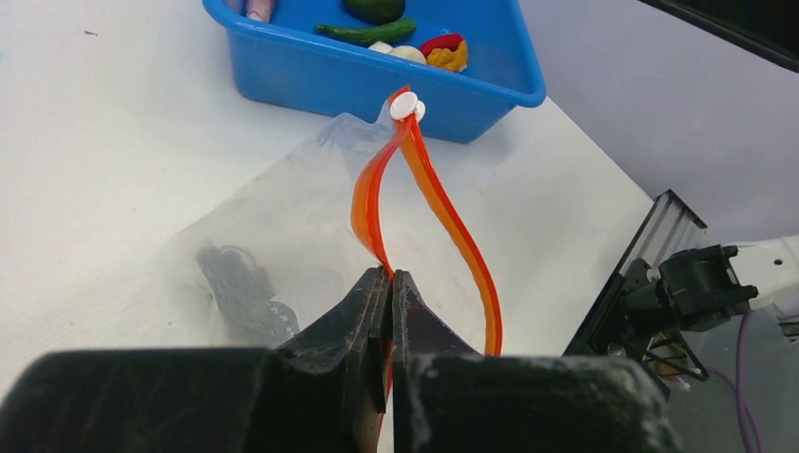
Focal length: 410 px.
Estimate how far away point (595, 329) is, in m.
0.520
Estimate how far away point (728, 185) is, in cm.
66.6
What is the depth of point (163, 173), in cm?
40.4
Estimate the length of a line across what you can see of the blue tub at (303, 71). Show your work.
Actual size ≈ 37.1 cm
Opposite edges: (233, 71), (540, 71)
Apparent size = 540 − 233 = 307 px
